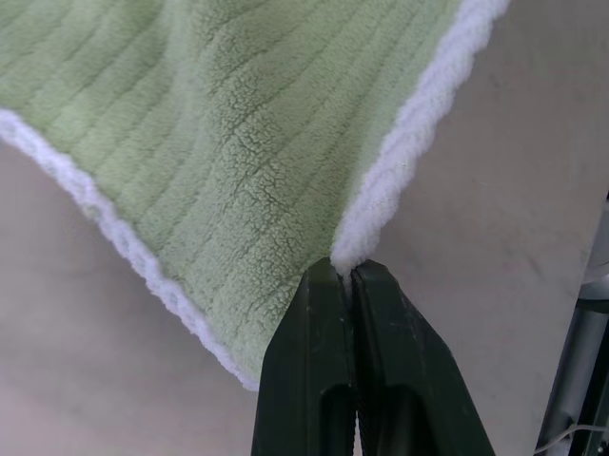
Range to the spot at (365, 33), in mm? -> I'd say 122 mm.
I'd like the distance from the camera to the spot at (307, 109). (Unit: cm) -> The camera is 11.0 cm from the spot at (307, 109).
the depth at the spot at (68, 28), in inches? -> The spot at (68, 28) sits about 4.5 in away.
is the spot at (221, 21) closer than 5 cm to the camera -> No.
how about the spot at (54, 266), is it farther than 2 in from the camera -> Yes.
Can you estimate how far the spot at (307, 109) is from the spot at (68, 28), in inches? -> Around 3.1 in.
